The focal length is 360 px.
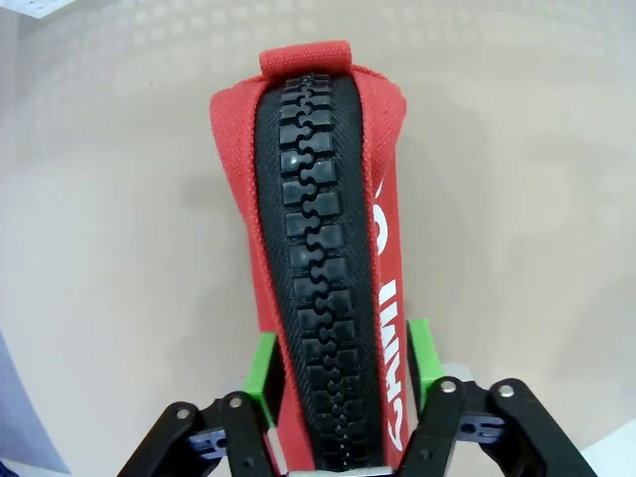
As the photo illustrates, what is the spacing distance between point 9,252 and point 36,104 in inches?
3.94

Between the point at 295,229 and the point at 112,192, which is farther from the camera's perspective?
the point at 112,192

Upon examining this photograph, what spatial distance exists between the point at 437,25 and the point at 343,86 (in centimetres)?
12.8

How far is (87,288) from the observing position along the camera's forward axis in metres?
0.188

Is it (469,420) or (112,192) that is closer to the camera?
(469,420)

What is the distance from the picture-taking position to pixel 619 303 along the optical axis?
0.217m

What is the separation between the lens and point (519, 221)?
198 millimetres

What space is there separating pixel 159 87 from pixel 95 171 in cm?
6.0

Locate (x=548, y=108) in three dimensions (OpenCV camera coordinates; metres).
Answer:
(0.145, -0.087, 0.187)

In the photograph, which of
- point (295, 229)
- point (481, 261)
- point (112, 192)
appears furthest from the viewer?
point (481, 261)

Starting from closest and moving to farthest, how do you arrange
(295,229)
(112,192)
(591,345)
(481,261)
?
1. (295,229)
2. (112,192)
3. (481,261)
4. (591,345)

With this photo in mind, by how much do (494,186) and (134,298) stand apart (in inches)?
8.70

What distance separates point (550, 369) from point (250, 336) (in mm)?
217

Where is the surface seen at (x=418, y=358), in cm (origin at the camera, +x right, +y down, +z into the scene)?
(3.3, 3.8, 11.4)

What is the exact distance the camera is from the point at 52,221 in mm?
178

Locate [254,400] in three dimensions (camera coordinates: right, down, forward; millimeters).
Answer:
(-20, 48, 103)

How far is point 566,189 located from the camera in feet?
0.646

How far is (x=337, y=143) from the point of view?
0.088 metres

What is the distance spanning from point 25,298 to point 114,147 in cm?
12.6

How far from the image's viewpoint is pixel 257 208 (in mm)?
93

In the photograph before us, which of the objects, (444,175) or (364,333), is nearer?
(364,333)

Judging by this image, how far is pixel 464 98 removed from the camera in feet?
0.601

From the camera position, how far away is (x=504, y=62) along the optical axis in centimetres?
18.0
